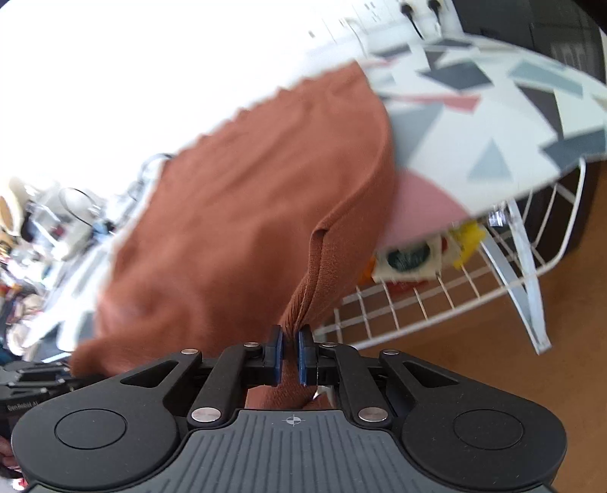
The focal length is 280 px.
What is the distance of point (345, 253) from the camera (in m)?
0.147

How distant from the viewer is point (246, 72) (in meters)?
0.598

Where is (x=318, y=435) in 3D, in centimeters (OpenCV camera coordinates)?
(0.6, 3.5, 5.2)

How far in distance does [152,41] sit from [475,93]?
0.737 meters

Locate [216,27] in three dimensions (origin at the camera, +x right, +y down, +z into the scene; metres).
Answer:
(-0.183, -0.589, 0.497)

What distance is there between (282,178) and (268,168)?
0.190ft

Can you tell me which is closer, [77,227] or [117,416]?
[117,416]

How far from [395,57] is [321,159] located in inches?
16.96

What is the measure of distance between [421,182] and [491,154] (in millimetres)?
76

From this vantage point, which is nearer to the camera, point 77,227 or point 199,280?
point 199,280

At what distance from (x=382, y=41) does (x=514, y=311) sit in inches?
35.72

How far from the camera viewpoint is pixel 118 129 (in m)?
0.672

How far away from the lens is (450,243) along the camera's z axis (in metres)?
0.276

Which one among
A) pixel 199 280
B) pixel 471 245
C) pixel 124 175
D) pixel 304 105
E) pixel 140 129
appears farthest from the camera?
pixel 124 175

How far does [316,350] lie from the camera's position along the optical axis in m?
0.100

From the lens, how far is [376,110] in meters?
0.291

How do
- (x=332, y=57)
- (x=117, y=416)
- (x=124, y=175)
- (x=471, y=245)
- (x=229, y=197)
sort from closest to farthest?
(x=117, y=416)
(x=471, y=245)
(x=229, y=197)
(x=332, y=57)
(x=124, y=175)

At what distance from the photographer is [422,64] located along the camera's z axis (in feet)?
1.228

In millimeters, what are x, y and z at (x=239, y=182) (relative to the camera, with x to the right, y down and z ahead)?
(-65, -107, 350)

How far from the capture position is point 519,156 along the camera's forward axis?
0.552 feet

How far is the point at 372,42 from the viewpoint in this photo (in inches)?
20.82

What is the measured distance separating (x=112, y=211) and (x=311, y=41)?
29.79 inches

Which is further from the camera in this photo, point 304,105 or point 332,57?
point 332,57
